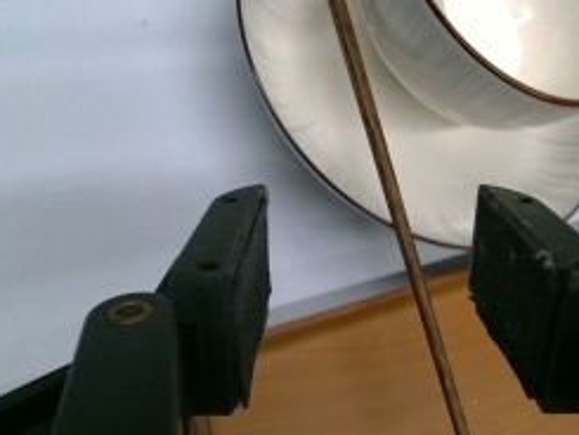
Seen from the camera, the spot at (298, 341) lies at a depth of 18.2 centimetres.
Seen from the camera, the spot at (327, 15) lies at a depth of 21.7 centimetres.
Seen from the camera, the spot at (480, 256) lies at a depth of 10.4 centimetres.
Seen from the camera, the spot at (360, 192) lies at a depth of 19.1 centimetres.
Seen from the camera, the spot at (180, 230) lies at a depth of 18.5 centimetres.
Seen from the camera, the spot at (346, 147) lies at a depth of 20.0 centimetres.
